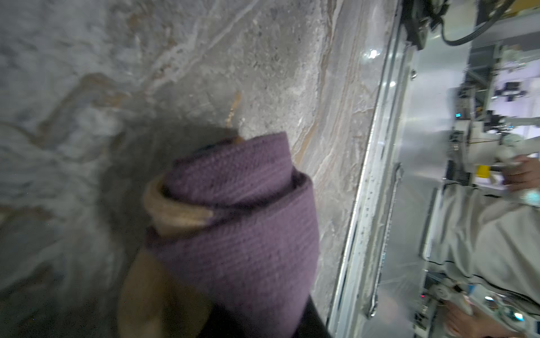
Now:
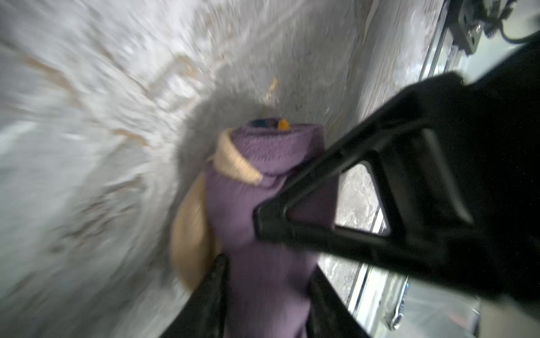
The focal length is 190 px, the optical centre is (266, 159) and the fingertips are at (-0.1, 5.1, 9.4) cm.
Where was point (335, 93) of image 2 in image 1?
[307, 101]
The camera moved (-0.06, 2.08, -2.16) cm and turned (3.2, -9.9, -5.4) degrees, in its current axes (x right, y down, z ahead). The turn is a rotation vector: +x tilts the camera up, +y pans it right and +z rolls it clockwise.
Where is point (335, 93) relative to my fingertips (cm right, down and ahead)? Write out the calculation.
Match in image 1: (307, 101)
Lens distortion: small
With the camera's turn undone = (307, 101) rotated by (-3.2, 9.9, 5.4) degrees = (347, 115)
Parallax in y = 115 - 93 = 22 px
Pixels from centre = 115 - 159 = -44 px
Depth = (focal length * move down - pixels from centre * move ahead) / parallax = (190 * 2.08 - (-44) * (-2.16)) / 22 = (395.2 - 95.04) / 22 = 300.16 / 22 = 13.6 cm
Right of the camera: about 5.0 cm
Down from the camera: about -4.4 cm
Offset = (right, down, depth) - fingertips = (5.0, -4.4, 13.6) - (-0.1, 5.1, 9.4) = (5.1, -9.5, 4.2) cm
Between the fingers? no
